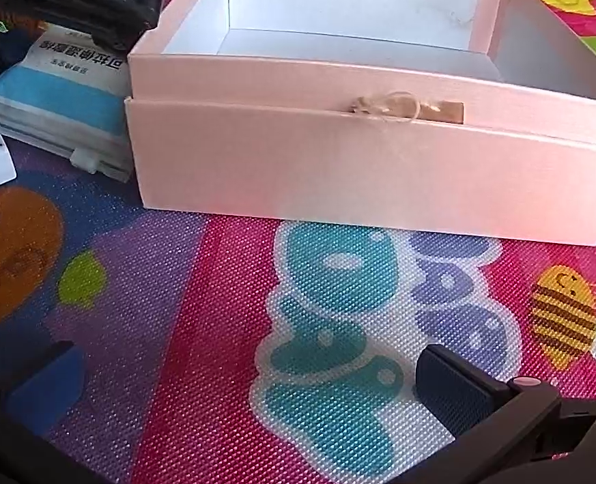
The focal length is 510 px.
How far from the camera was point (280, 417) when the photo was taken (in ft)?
0.469

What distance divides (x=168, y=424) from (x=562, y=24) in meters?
0.255

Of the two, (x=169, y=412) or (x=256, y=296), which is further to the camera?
(x=256, y=296)

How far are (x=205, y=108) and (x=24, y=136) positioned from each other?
108 mm

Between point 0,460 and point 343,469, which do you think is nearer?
point 0,460

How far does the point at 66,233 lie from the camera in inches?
7.45

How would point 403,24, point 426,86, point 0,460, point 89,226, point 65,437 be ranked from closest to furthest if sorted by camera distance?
point 0,460 → point 65,437 → point 426,86 → point 89,226 → point 403,24

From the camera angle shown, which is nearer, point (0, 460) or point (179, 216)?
point (0, 460)

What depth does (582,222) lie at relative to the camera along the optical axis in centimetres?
19.0

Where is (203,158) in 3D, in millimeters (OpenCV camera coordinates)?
(-34, -30, 180)

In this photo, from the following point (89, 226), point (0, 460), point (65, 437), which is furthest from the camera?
point (89, 226)

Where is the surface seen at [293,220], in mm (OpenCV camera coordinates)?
(-2, -9, 202)

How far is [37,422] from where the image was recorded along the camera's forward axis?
94 mm

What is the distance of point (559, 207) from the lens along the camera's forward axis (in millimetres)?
186

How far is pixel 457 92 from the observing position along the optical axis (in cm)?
15.6

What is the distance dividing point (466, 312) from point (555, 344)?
36mm

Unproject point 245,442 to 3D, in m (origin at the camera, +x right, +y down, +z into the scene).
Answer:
(-0.014, 0.057, 0.137)

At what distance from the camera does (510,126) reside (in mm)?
162

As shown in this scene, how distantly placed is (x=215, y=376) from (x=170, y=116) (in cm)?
8.9

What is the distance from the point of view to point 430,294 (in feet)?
0.589

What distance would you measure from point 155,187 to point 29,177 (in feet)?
0.240

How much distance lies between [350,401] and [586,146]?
0.123 m

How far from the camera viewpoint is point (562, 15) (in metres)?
0.376
